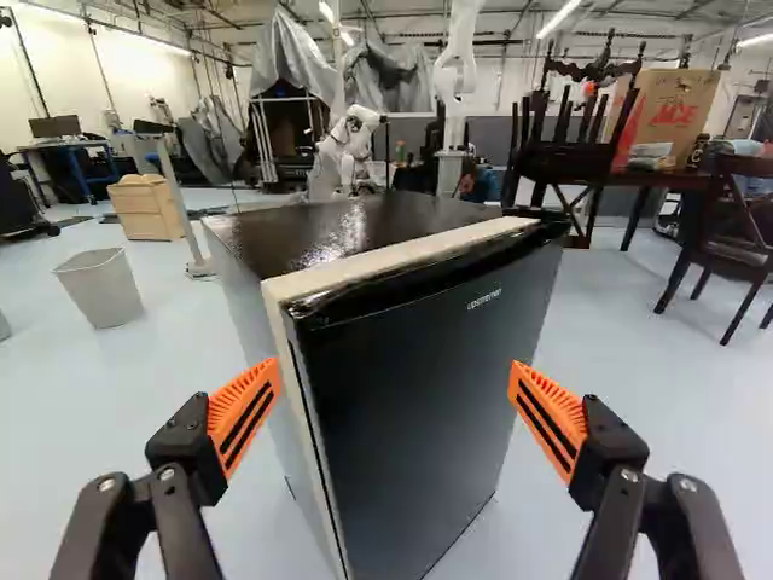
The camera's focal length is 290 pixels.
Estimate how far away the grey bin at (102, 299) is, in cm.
158.4
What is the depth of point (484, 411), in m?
0.53
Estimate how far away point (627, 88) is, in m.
1.79
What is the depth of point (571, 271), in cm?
229.4
